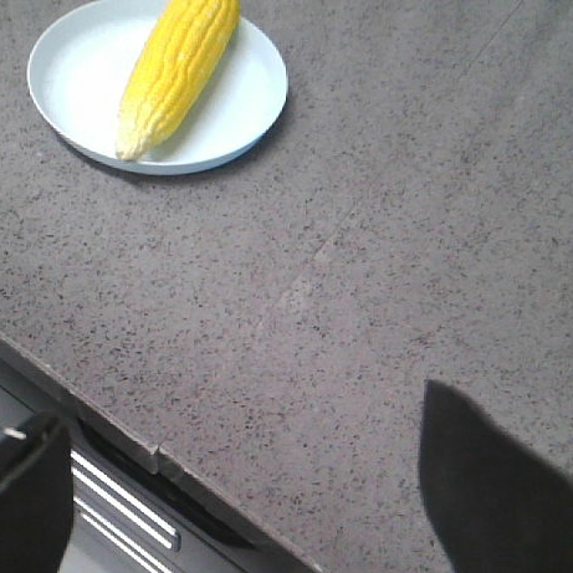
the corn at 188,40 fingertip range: 36 centimetres
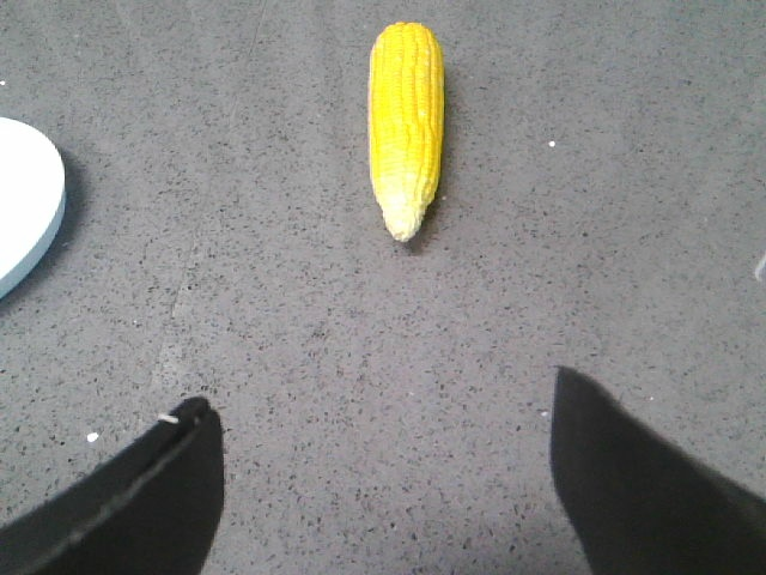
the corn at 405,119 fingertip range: 27 centimetres
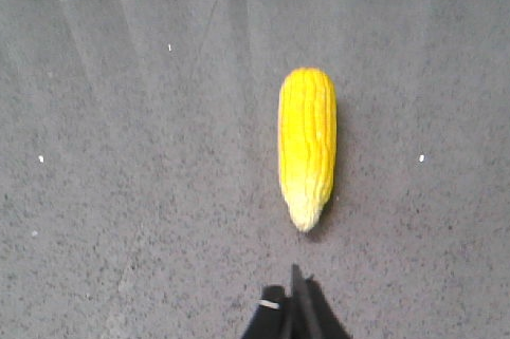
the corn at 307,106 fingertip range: 33 centimetres
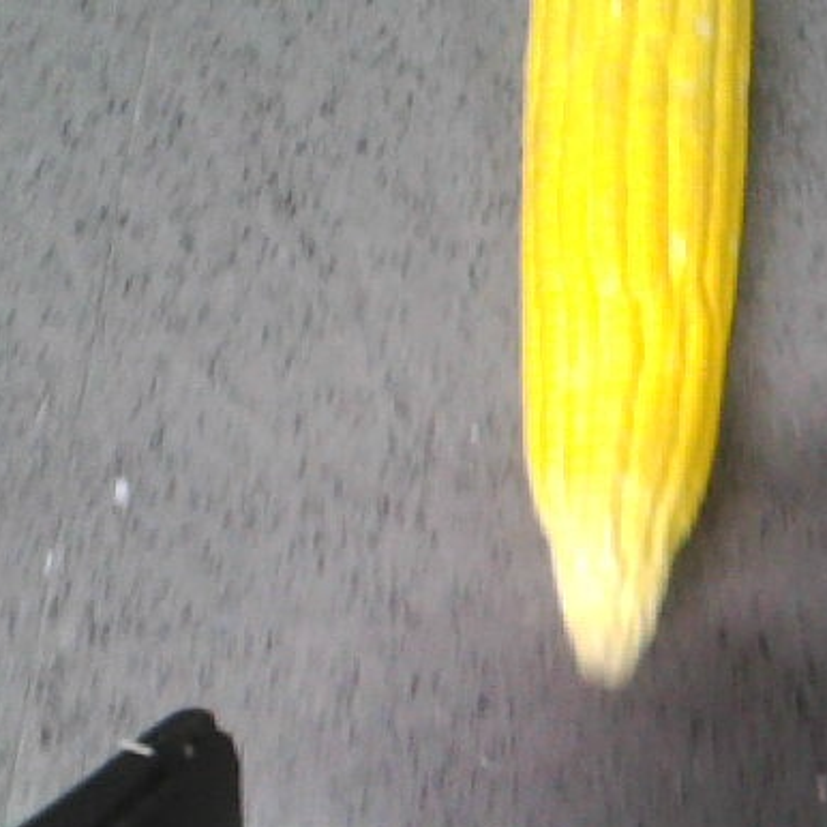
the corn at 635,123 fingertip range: 15 centimetres
